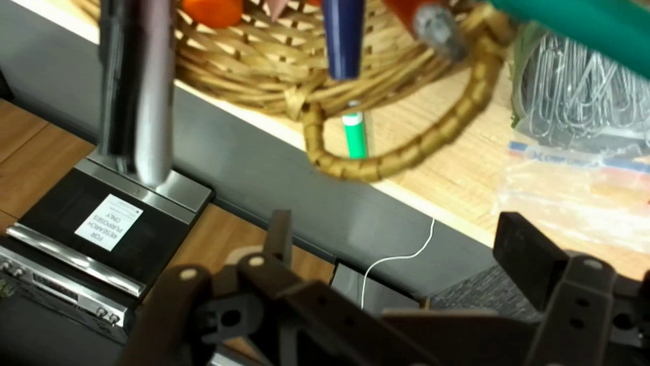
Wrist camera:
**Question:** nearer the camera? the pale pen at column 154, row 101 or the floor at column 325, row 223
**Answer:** It's the pale pen.

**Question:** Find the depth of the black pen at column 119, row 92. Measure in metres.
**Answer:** I'd say 0.104 m.

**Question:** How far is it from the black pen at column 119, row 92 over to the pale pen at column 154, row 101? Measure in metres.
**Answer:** About 0.009 m, straight-line.

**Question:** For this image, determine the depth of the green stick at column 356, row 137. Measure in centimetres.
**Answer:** I'd estimate 27.2 cm.

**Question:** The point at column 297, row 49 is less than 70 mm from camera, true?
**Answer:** no

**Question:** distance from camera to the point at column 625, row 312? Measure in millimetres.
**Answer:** Estimated at 111 mm.

